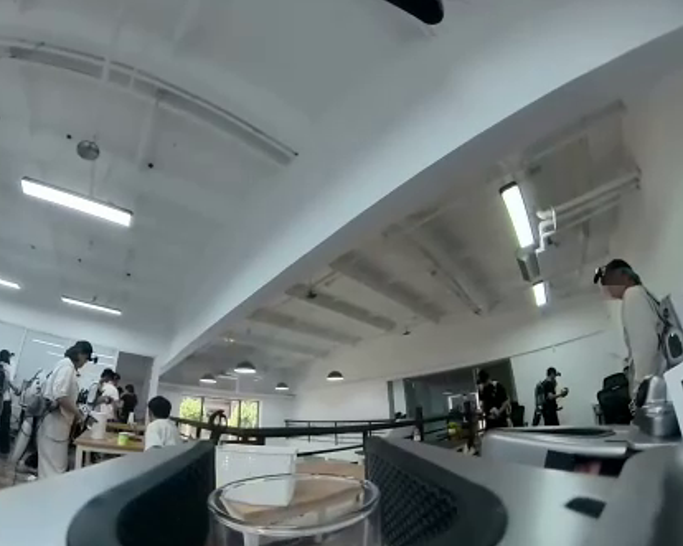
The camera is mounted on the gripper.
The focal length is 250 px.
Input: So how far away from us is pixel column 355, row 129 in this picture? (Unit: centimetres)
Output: Measured from the camera, pixel column 355, row 129 is 185.7 centimetres away.
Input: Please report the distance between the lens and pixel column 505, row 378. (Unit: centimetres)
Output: The distance from the camera to pixel column 505, row 378 is 571.7 centimetres.
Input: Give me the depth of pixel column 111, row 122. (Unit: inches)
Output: Along the camera's viewing axis, pixel column 111, row 122 is 71.1 inches out.
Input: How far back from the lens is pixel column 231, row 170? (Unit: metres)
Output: The z-distance from the camera to pixel column 231, row 170 is 2.749 metres.
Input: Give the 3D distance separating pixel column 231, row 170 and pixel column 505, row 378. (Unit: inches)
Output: Pixel column 505, row 378 lies at a distance from pixel column 231, row 170 of about 289.5 inches.
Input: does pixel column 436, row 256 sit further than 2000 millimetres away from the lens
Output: yes
